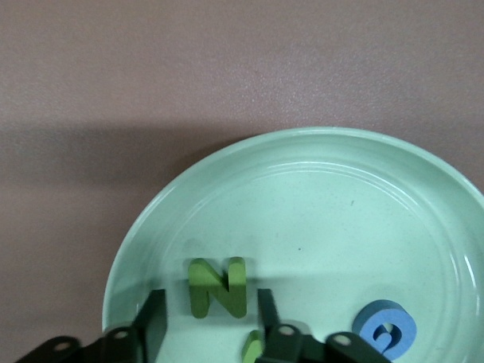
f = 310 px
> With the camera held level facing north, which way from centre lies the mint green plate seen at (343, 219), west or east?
east
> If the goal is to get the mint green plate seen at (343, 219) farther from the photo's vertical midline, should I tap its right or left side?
left
